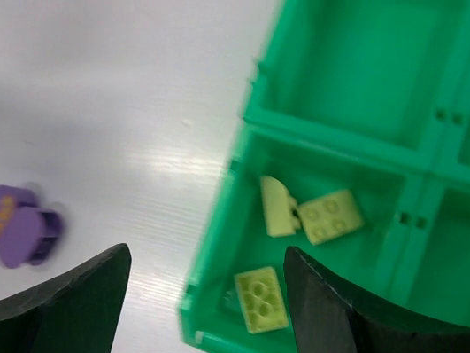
In pixel coordinates, is x of the purple lego at (32,234) minus x of the square lego at (331,216) negative or positive?
=> negative
If the gripper pushed the square lego at (331,216) sideways away from itself, which way would the square lego at (331,216) slide, right or left, from the camera's view?
=> right
